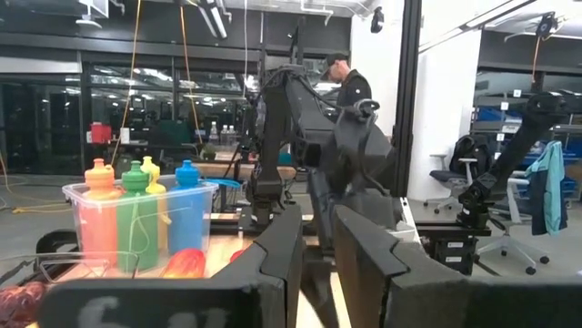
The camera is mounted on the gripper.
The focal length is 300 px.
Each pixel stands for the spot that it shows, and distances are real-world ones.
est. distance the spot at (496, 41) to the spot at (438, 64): 1.35 metres
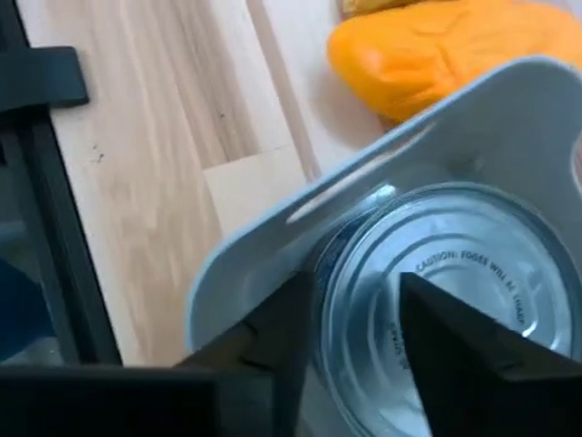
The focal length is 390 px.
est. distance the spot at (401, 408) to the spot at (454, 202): 0.06 metres
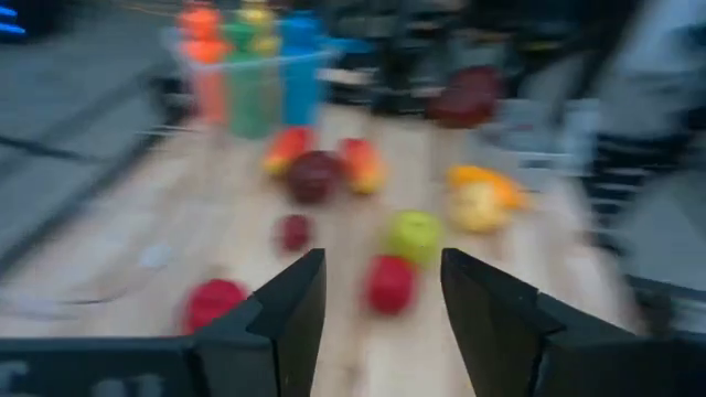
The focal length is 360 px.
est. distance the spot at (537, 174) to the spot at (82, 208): 0.70 metres
